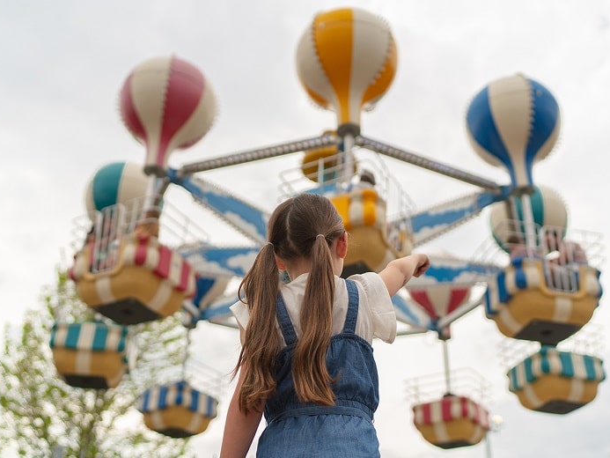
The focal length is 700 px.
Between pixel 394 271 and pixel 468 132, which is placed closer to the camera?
pixel 394 271

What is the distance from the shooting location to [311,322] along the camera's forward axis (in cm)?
181

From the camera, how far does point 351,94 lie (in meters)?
8.10

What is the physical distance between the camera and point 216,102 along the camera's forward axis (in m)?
8.99

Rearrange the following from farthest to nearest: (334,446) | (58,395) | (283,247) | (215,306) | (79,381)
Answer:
(58,395) > (215,306) > (79,381) > (283,247) > (334,446)

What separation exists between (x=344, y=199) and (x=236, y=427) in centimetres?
484

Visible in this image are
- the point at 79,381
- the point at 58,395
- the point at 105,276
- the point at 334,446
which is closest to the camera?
the point at 334,446

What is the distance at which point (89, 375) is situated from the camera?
326 inches

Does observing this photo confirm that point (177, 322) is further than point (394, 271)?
Yes

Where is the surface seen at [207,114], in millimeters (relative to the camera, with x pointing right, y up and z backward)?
(-1225, 1429, -8819)

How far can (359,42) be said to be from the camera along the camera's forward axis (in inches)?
310

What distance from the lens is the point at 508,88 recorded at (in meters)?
8.81

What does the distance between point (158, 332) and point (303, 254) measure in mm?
13612

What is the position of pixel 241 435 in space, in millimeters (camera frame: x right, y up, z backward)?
(-168, -547, -1863)

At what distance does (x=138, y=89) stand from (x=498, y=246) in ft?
18.3

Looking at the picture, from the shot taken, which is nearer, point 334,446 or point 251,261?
point 334,446

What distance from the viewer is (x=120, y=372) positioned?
842 centimetres

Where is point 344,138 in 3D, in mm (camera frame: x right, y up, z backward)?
(446, 1016, -7902)

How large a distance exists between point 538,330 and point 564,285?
0.60m

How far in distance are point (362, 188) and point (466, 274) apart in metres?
3.63

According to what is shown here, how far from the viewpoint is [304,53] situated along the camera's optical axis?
8.20 metres

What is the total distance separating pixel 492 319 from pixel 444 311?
3.24 m

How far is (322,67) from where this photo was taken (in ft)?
26.5
